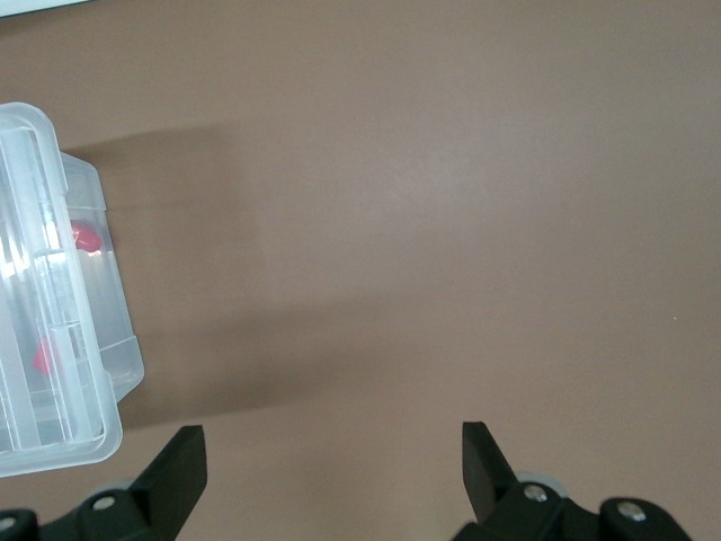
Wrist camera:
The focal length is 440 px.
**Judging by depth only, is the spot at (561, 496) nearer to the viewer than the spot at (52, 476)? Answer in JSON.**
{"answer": true}

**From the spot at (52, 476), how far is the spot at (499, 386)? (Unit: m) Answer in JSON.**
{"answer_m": 0.703}

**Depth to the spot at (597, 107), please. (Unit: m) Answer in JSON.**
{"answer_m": 0.594}

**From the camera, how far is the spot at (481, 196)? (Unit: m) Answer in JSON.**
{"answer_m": 0.612}

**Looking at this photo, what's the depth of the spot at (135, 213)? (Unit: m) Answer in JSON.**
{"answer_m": 0.632}

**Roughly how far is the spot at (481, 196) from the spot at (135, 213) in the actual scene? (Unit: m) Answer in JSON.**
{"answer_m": 0.499}

